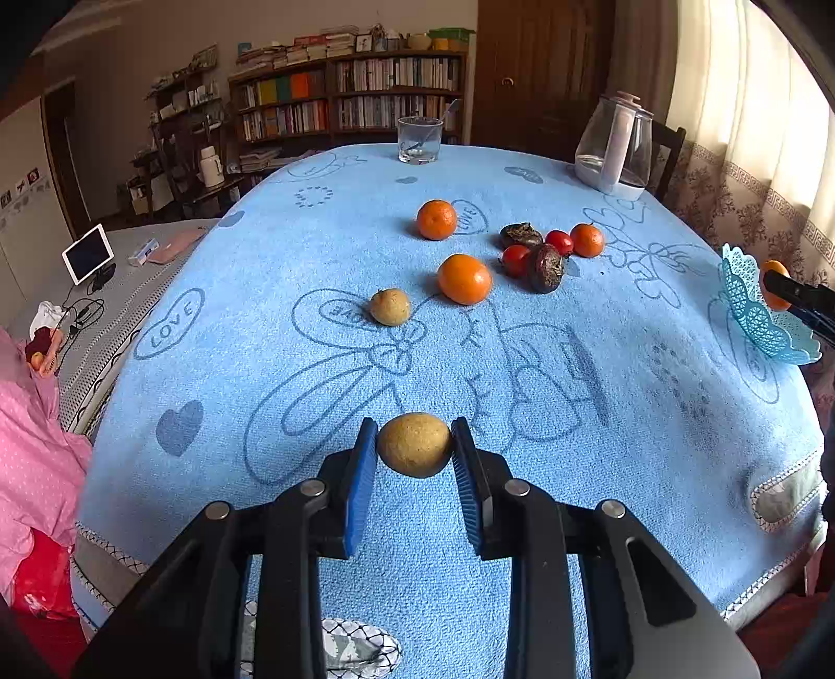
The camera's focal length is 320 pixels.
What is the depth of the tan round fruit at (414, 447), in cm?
11.3
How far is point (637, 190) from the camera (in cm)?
43.7
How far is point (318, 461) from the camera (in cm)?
15.2
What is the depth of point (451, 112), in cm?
153.6
